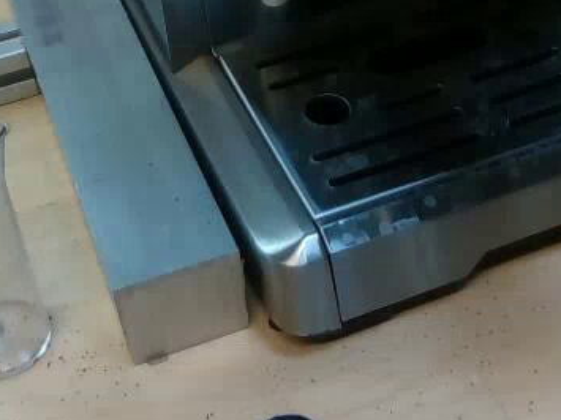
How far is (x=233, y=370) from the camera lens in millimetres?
382

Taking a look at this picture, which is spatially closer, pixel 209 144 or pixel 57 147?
pixel 209 144

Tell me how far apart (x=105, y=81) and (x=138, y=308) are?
0.383 feet

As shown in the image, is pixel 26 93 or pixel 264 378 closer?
pixel 264 378

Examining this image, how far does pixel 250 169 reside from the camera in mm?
383

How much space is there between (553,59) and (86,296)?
0.731 ft

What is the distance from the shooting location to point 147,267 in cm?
35.7

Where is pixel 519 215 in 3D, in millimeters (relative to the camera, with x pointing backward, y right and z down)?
(-382, 93, 2)

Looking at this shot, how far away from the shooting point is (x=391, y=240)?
1.191ft

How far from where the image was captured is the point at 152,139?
40.2cm

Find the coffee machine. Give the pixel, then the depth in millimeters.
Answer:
(476, 98), 401 millimeters

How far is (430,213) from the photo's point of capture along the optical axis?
36.6 cm

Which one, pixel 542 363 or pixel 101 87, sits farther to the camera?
pixel 101 87

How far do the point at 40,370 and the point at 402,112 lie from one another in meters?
0.182

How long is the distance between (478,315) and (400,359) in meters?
0.039

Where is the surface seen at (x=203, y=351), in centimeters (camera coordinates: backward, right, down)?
(-38.9, -3.2, 5.8)

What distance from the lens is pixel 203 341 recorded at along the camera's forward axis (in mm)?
390

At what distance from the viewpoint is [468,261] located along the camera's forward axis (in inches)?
15.12
